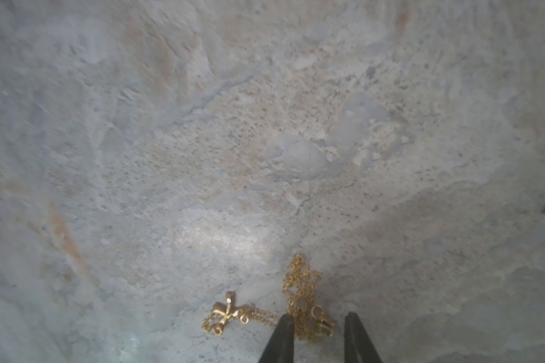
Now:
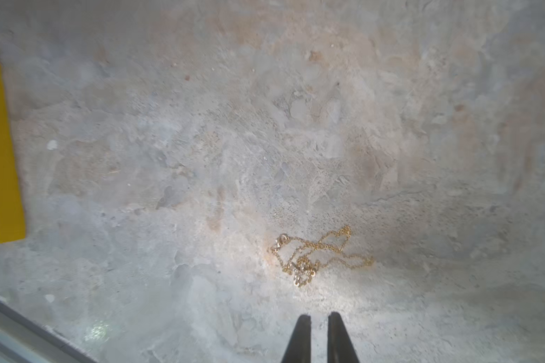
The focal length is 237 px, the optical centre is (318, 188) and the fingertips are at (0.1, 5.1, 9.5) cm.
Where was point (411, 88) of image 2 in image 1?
out of view
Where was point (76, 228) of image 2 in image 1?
out of view
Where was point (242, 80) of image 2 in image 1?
out of view
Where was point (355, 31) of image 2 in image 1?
out of view
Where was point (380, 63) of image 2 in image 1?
out of view
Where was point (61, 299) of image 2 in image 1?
out of view
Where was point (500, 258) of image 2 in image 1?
[400, 153]
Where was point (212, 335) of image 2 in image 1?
out of view
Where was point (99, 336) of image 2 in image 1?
out of view
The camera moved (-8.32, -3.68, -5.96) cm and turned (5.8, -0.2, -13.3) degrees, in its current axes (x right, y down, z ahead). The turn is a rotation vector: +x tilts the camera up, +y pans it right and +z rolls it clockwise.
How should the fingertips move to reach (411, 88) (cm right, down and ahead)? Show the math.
Same point in image 1: out of view, so can't triangulate
Depth by eye ~ 15.1 cm
Right of the camera ~ 6.0 cm
Down from the camera ~ -5.9 cm
From the fingertips = (right, down, depth) - fingertips = (6.0, -5.9, 15.1) - (0.1, 5.1, 9.5) = (5.9, -11.0, 5.6) cm
Would closing now pinch that exact spot? no
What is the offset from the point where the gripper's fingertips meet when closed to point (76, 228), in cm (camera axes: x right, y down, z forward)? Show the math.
Same point in image 1: out of view, so can't triangulate
Depth by eye ~ 18.3 cm
Right of the camera ~ -18.8 cm
Down from the camera ~ 2.8 cm
From the fingertips = (right, down, depth) - fingertips = (-18.8, 2.8, 18.3) - (0.1, 5.1, 9.5) = (-18.9, -2.3, 8.8) cm
Would closing now pinch that exact spot? no
